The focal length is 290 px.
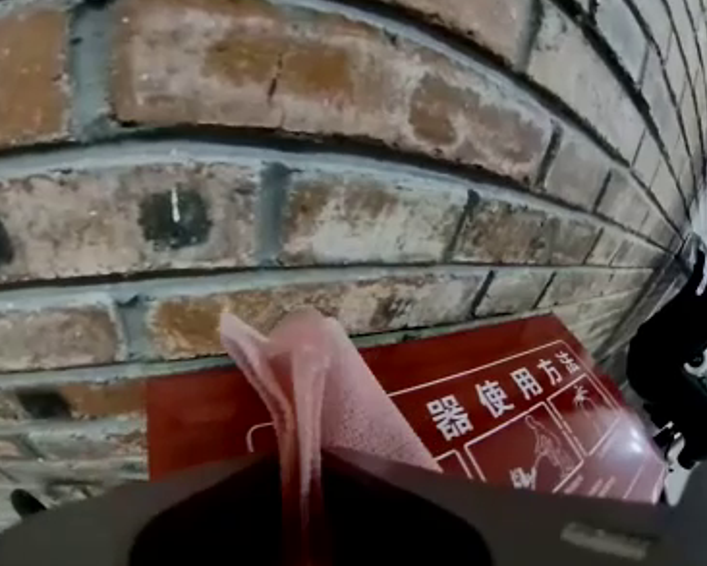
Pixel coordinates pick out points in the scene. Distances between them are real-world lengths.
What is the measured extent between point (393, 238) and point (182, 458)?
0.147m

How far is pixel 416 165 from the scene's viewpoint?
0.465 feet

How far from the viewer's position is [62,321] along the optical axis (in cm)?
9.4

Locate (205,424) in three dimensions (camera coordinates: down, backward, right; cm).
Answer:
(6.0, -10.4, -6.1)

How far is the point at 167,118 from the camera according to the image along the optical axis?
8.1cm

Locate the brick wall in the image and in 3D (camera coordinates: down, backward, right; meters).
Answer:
(169,72), at (-0.072, -0.073, -0.056)

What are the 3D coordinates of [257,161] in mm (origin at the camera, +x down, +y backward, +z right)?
(-48, -105, -35)

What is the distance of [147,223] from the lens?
9.6cm

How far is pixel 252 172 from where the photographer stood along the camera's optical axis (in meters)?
0.107

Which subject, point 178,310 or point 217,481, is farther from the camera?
point 178,310

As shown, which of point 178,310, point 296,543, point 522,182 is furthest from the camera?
point 522,182

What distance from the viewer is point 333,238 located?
0.143 m

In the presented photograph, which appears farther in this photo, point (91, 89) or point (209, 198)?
point (209, 198)

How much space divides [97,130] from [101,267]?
0.185 feet

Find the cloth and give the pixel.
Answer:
(311,396)

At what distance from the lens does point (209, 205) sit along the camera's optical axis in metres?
0.105

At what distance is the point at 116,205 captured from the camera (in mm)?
86

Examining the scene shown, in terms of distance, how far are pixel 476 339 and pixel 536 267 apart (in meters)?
0.113

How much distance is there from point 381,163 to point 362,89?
0.111ft

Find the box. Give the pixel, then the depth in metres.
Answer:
(536, 410), 0.171 metres
